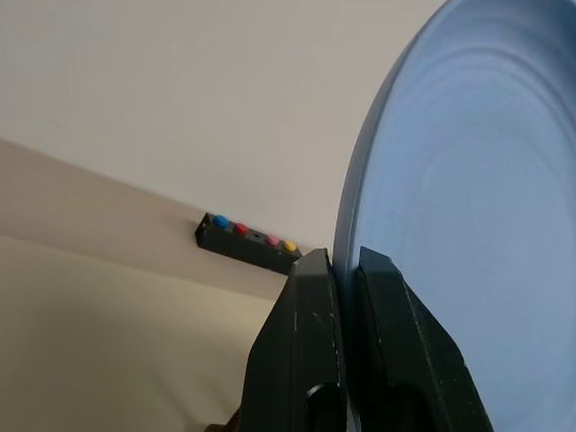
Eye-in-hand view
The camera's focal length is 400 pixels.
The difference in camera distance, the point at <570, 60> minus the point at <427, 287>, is thirty-eight millimetres.
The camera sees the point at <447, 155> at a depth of one hundred thirty-six millimetres.
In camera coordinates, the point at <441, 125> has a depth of one hundred thirty-four millimetres.
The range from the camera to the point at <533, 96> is one hundred sixty-one millimetres.
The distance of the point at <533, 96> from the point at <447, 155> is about fifty-nine millimetres.
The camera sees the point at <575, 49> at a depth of one hundred sixty millimetres.
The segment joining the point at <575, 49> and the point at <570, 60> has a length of four millimetres.
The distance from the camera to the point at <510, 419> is one hundred forty-four millimetres.
